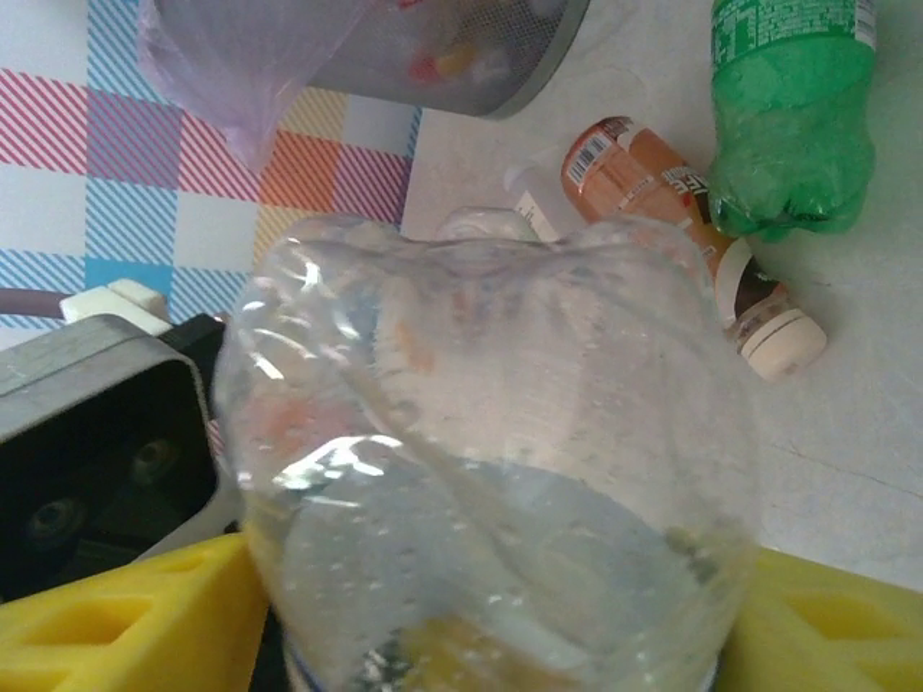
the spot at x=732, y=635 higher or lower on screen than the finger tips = lower
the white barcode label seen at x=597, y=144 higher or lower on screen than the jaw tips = higher
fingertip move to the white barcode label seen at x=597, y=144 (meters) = right 0.075, up 0.036, forward 0.256
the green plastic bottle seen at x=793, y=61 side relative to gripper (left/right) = right
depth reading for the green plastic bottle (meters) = 0.220
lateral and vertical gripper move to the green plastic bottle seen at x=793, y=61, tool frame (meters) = right 0.131, up 0.076
